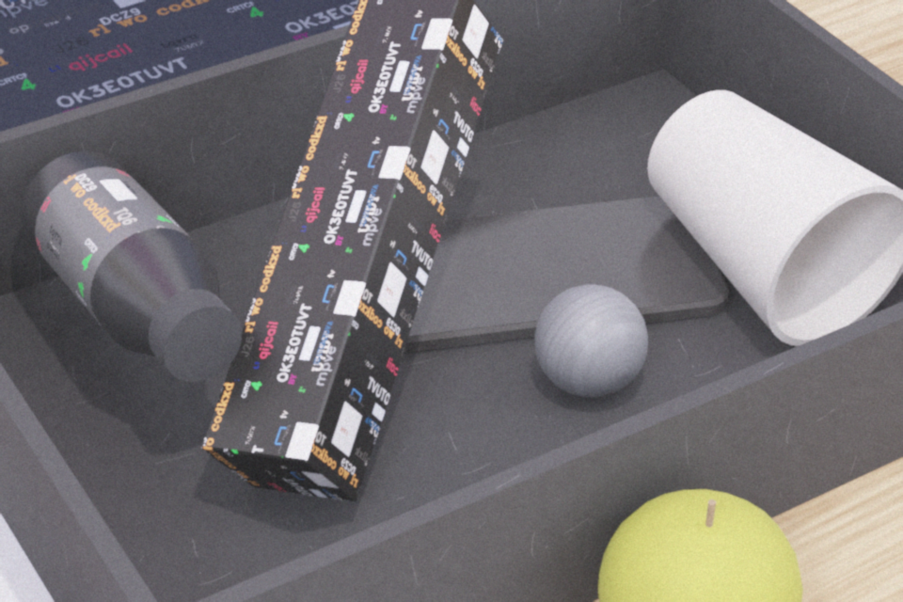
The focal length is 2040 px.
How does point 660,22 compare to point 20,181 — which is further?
point 660,22

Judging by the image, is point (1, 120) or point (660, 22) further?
point (1, 120)

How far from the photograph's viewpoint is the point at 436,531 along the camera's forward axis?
0.635m

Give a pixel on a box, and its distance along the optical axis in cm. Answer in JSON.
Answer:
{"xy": [355, 248], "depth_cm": 72.2}

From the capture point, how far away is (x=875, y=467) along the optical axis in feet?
2.480

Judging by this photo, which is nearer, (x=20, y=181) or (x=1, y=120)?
(x=20, y=181)

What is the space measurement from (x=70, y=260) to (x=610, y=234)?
0.748 ft

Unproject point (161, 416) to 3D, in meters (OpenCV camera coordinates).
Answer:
(-0.109, 0.043, 0.769)

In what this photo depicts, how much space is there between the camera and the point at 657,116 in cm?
92.5

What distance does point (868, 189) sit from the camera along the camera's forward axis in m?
0.765

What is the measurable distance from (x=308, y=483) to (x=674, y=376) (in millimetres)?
160

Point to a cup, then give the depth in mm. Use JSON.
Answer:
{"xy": [768, 208], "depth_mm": 773}

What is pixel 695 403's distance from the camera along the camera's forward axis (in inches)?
26.49

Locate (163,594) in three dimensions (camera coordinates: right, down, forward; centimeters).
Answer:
(-9.9, 10.0, 70.1)

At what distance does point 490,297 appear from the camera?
0.812 metres

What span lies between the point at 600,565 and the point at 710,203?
17.1 centimetres

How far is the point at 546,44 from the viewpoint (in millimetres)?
904

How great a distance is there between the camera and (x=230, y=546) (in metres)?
0.718

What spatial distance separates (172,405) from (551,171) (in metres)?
0.213
